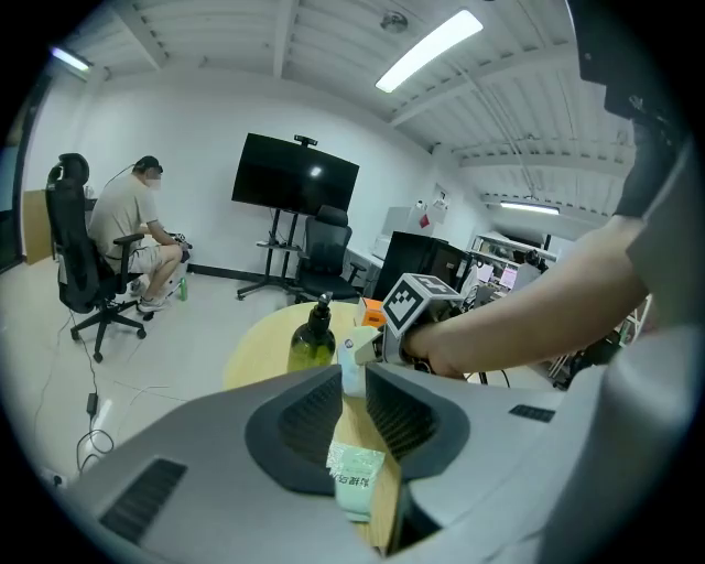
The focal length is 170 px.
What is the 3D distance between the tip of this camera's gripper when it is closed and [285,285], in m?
3.737

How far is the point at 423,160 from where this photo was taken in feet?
15.313

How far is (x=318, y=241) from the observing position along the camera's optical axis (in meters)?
2.952

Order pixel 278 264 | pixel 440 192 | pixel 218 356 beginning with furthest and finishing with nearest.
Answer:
pixel 440 192
pixel 278 264
pixel 218 356

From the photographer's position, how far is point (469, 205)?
5.991 metres

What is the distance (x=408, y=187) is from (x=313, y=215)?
11.458 ft

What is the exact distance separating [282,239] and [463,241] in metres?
7.180

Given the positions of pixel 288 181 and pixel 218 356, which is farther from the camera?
pixel 288 181

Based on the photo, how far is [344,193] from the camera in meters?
3.183

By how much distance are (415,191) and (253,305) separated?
224.26 inches

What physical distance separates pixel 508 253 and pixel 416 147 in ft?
20.881

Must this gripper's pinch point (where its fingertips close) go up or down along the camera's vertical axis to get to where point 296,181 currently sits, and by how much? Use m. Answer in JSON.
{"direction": "up", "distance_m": 1.946}

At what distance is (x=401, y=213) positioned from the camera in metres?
4.269

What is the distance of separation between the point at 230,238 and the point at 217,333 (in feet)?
7.433

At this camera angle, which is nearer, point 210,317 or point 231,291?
point 210,317

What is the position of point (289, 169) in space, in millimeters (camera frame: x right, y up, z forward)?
(-1230, 2092, 2609)

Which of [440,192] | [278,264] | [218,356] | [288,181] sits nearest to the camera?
[218,356]

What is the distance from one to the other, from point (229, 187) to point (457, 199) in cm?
742.7

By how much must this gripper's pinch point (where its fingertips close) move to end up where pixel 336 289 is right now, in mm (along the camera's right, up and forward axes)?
(-318, -82, 2606)

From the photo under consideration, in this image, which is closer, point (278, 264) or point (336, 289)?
point (336, 289)

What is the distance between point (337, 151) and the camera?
3.612 metres

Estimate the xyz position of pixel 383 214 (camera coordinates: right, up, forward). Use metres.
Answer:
(0.868, 2.029, 4.749)

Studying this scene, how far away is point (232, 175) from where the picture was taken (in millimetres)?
2804

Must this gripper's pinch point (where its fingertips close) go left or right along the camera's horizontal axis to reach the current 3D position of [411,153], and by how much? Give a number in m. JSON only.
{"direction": "right", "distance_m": 1.816}

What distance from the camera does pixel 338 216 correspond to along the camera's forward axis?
2960 millimetres

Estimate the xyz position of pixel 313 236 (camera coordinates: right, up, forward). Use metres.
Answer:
(-0.757, 0.814, 2.879)

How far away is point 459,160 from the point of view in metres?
4.894
